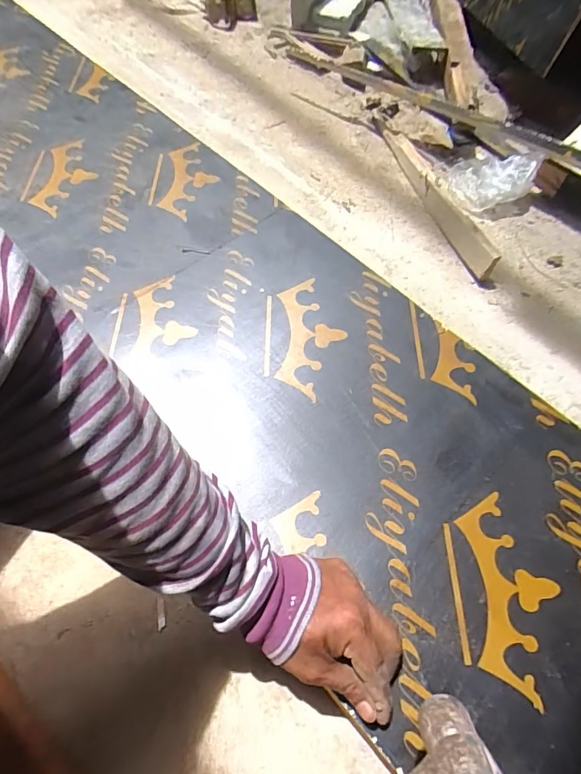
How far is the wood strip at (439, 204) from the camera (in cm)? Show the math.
Edges: (373, 122), (492, 272)
True span ≈ 31.8 cm
Apparent span = √((492 - 373)² + (272 - 122)²) = 191 px
Focal length ≈ 440 px
Depth = focal length · true span / apparent span = 440 · 31.8 / 191 = 73.3 cm
